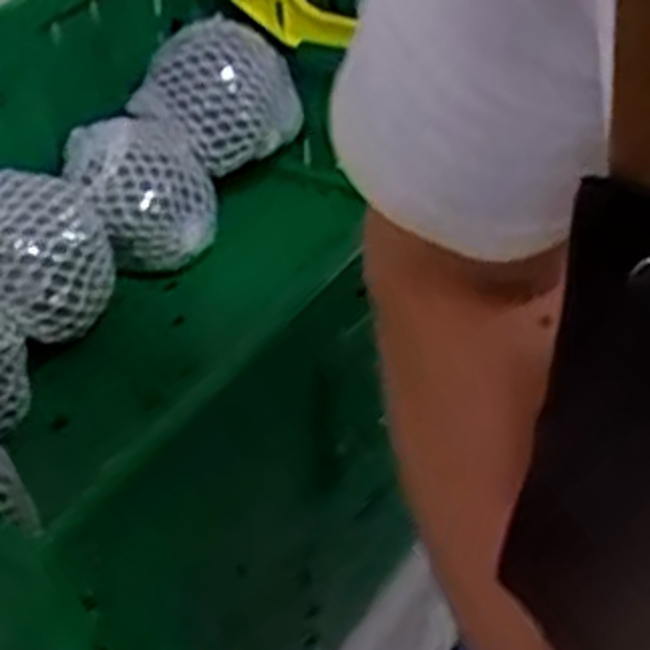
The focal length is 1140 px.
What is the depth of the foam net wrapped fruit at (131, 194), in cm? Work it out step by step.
Edges: (103, 119), (189, 264)
Physical span ≈ 13.4 cm
Span in pixels = sqrt((189 - 103)^2 + (264 - 119)^2) = 169 px
Depth = focal length * physical span / span in pixels = 1140 * 13.4 / 169 = 90.4 cm
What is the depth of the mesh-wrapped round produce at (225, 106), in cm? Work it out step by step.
Edges: (160, 45), (288, 143)
Physical span ≈ 13.0 cm
Span in pixels = sqrt((288 - 160)^2 + (143 - 45)^2) = 161 px
Depth = focal length * physical span / span in pixels = 1140 * 13.0 / 161 = 92.0 cm
